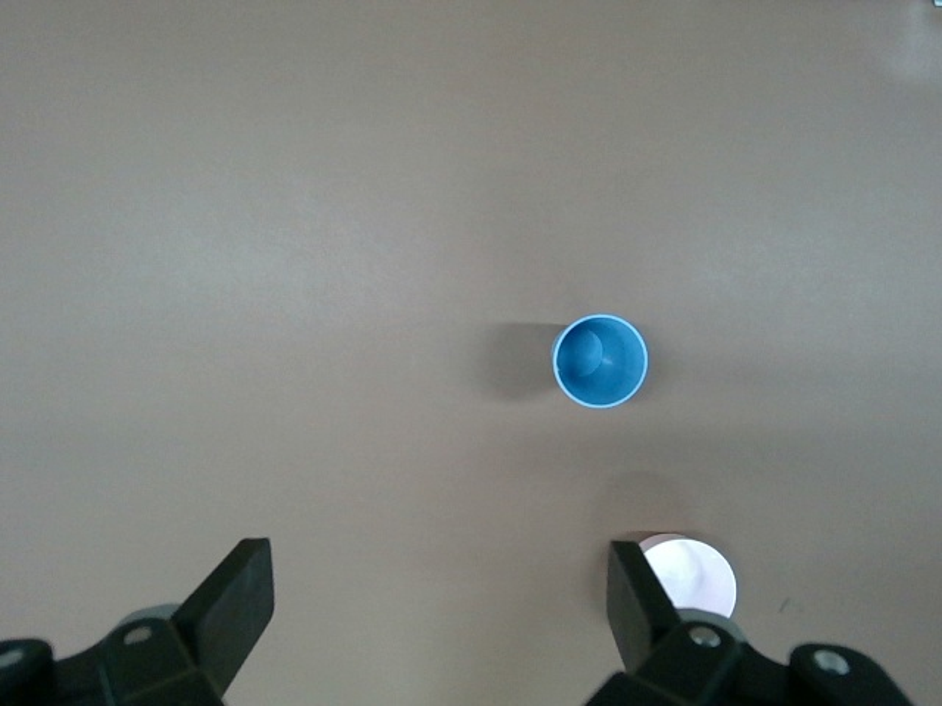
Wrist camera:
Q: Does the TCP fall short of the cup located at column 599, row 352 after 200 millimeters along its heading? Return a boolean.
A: True
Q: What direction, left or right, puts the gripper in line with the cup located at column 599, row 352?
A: right
